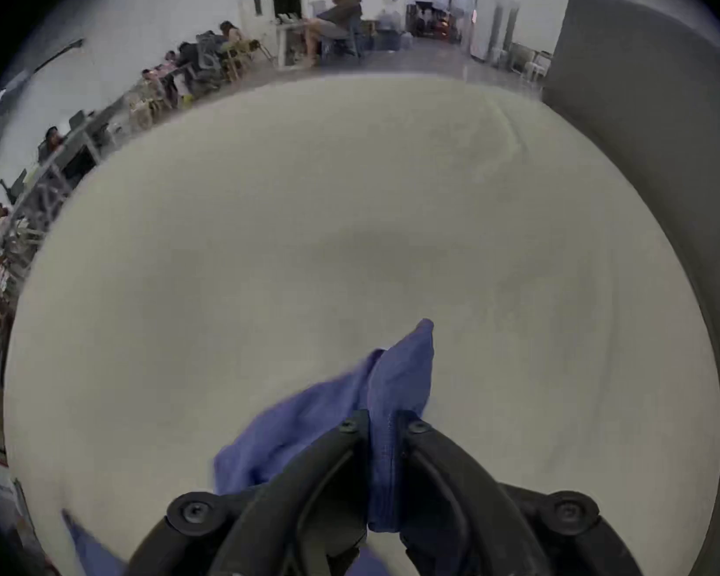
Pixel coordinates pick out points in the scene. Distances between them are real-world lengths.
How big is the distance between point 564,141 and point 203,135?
81.7cm

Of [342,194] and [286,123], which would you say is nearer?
[342,194]

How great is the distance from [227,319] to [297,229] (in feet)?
0.36

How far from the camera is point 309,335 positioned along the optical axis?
0.614 ft

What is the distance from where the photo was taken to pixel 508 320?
205mm

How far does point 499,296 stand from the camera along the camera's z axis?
20.9 cm

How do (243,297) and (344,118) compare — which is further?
(344,118)

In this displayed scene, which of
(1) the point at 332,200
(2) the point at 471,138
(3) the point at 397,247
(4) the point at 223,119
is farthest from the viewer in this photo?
(4) the point at 223,119

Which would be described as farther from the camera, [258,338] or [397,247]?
[397,247]

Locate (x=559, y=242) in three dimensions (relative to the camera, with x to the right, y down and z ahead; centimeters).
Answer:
(23.2, -5.9, 22.6)

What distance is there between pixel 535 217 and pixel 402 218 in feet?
0.55

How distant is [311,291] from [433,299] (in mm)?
102

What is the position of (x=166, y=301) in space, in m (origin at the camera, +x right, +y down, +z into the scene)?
(-0.203, 0.010, 0.212)

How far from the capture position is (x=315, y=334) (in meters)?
0.19

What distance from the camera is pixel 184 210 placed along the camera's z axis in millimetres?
283

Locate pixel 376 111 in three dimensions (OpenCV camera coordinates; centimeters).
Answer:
(2.4, -32.9, 39.0)

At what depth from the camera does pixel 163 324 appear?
19.9 centimetres

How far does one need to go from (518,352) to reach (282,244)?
24.6 cm

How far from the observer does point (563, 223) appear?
0.779ft

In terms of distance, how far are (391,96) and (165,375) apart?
619 mm

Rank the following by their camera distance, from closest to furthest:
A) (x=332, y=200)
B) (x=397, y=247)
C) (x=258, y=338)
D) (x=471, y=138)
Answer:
(x=258, y=338) < (x=397, y=247) < (x=332, y=200) < (x=471, y=138)

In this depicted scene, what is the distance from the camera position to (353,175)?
11.05 inches

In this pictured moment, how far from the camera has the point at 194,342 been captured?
18.9 cm
